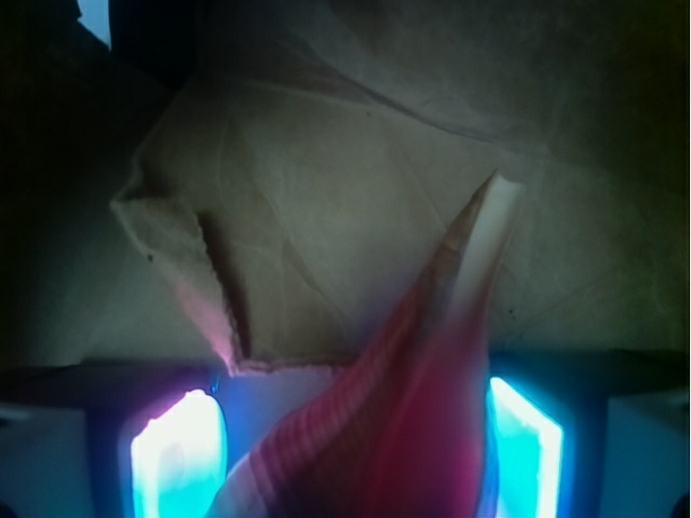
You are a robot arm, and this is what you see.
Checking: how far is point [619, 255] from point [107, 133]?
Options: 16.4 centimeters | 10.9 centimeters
10.9 centimeters
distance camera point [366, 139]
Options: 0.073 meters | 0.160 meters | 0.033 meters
0.073 meters
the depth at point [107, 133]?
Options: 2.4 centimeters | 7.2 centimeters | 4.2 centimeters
7.2 centimeters
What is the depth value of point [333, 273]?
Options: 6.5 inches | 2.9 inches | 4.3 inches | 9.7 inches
2.9 inches
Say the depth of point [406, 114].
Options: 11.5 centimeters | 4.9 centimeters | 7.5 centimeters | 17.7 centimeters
7.5 centimeters
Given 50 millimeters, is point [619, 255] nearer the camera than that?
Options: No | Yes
No
